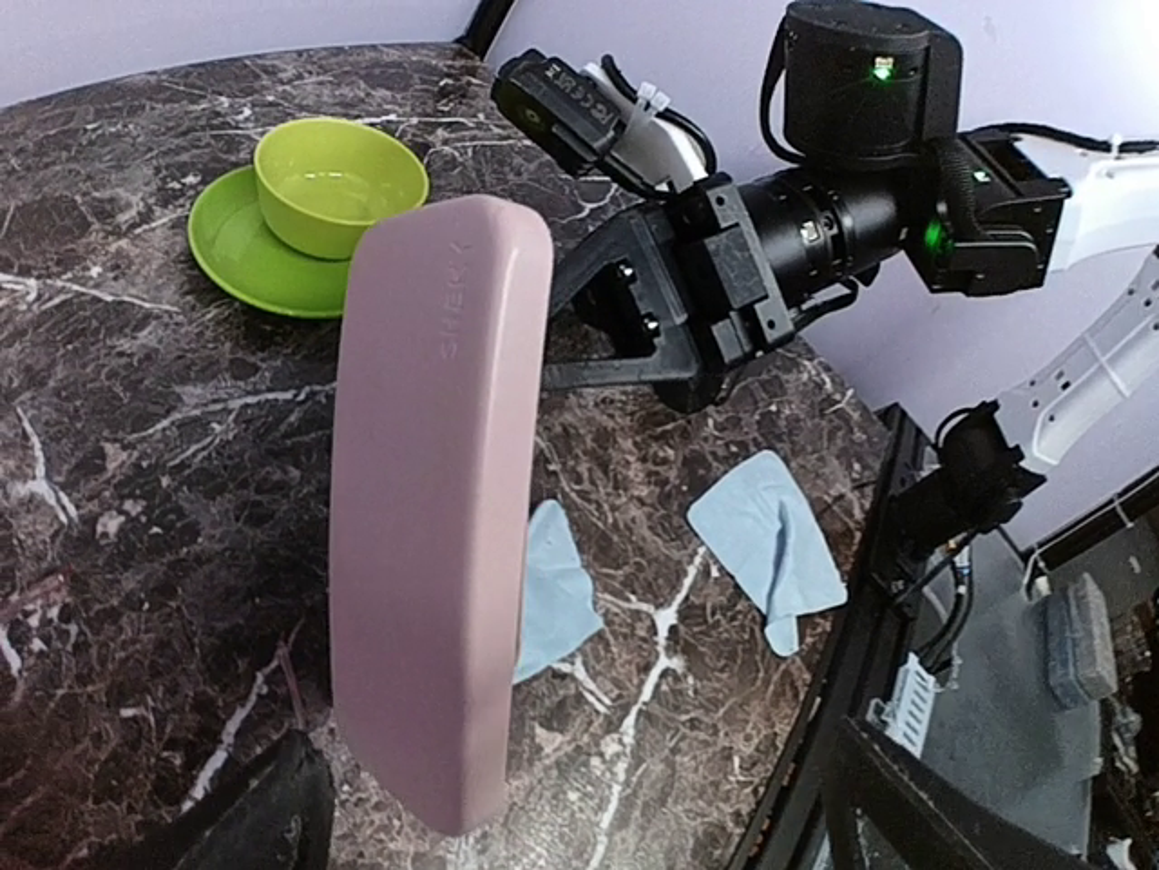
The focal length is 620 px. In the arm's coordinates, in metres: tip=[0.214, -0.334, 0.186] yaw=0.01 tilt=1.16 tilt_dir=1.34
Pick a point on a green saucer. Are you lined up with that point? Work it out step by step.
Green saucer: pixel (227, 254)
Going straight down, the gripper lands at: (459, 795)
Error right in the picture ≈ -0.142 m
Error up in the picture ≈ 0.270 m
Picture right, in the arm's axes = (cos(yaw), sin(yaw)) = (cos(0.01), sin(0.01)) = (1.000, 0.010)
Picture up, in the arm's axes = (-sin(yaw), cos(yaw)) = (-0.010, 1.000)
Move = error right × picture right + error up × picture up = -0.142 × (1.000, 0.010) + 0.270 × (-0.010, 1.000) = (-0.145, 0.269) m
New position = tip + move = (0.214, -0.334) + (-0.145, 0.269) = (0.069, -0.065) m
Length of the move = √((-0.145)² + 0.269²) = 0.306 m
Lined up (within 0.02 m)? 0.306 ≥ 0.02, so no
